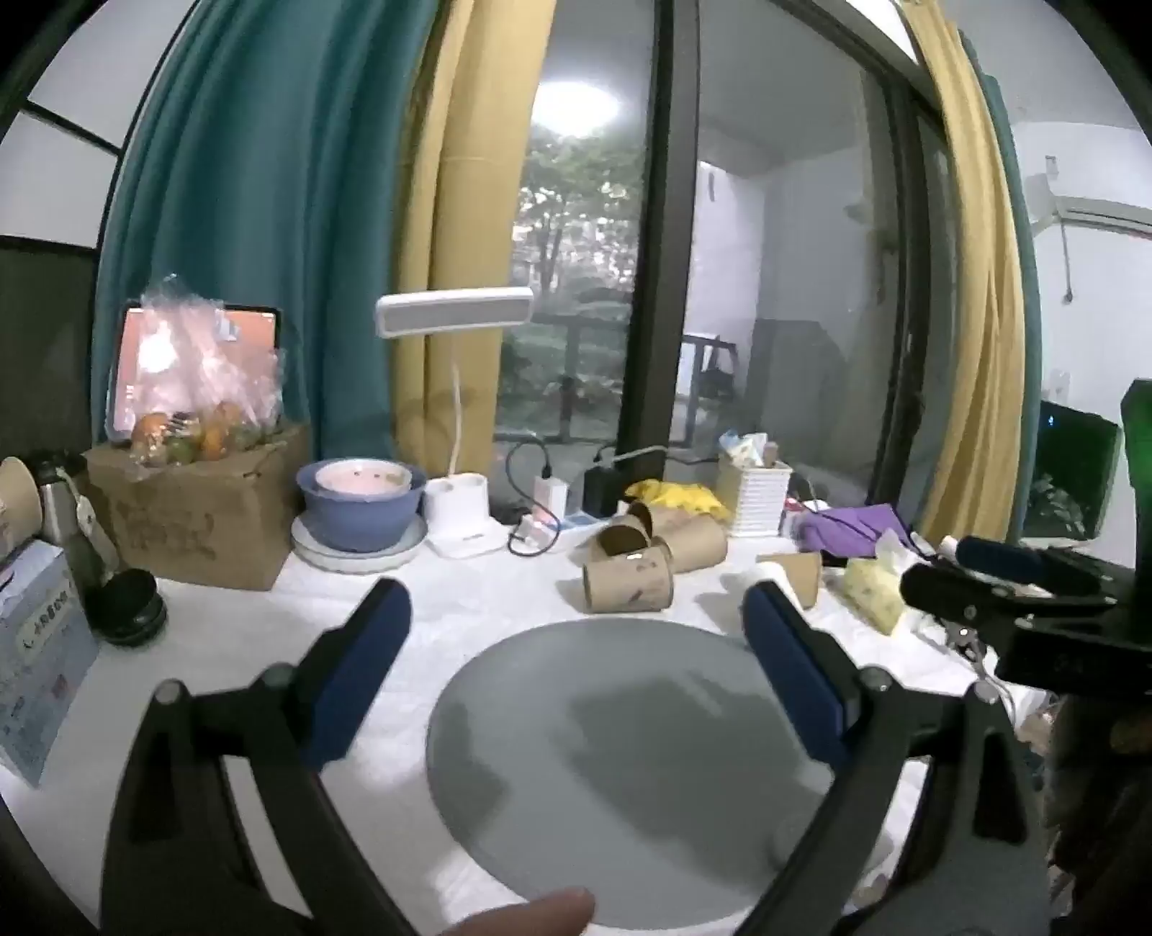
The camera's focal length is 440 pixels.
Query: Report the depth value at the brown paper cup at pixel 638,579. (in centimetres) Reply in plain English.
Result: It's about 43 centimetres away.
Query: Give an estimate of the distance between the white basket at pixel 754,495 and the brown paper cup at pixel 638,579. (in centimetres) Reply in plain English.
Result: Approximately 32 centimetres.
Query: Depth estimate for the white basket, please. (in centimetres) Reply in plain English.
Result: About 65 centimetres from the camera.
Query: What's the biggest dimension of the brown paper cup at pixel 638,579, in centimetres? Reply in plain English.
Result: 9 centimetres.
